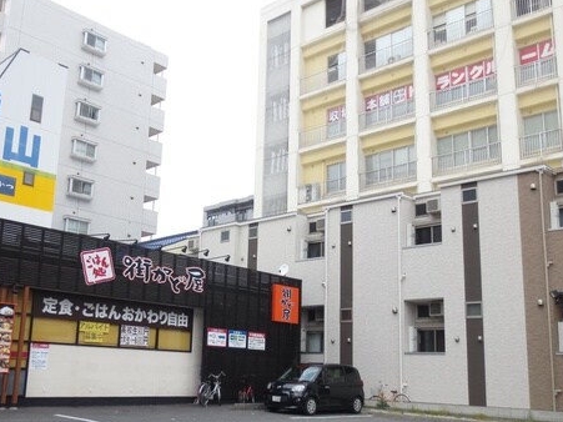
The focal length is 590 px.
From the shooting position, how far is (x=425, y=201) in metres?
23.8

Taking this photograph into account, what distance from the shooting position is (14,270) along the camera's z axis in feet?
52.8

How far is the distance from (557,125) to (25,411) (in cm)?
2211

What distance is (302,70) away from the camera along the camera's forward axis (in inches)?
1351

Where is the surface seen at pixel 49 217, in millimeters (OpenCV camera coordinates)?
(-12851, 384, 32211)

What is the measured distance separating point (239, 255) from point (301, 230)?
11.9 feet

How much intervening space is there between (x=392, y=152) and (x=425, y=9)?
23.3ft

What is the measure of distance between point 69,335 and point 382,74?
20.4 meters

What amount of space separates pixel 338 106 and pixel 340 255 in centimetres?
1068

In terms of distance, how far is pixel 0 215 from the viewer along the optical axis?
3001 centimetres

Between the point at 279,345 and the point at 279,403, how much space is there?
4.95 meters

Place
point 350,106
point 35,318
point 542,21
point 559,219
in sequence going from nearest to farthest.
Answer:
point 35,318, point 559,219, point 542,21, point 350,106

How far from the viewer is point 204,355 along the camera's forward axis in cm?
2078

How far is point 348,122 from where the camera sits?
30836 mm

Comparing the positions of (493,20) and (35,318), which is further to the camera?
(493,20)

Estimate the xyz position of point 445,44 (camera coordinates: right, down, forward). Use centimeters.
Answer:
(760, -776, 2853)

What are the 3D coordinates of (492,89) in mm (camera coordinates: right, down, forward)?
(9218, -5312, 26840)

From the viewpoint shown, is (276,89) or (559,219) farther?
(276,89)

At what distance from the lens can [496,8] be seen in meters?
27.2

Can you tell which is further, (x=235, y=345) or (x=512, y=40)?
(x=512, y=40)

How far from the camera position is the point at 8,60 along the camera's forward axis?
32284 millimetres

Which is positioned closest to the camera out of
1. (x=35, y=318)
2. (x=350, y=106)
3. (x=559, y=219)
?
(x=35, y=318)

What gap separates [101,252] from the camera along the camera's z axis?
17947mm
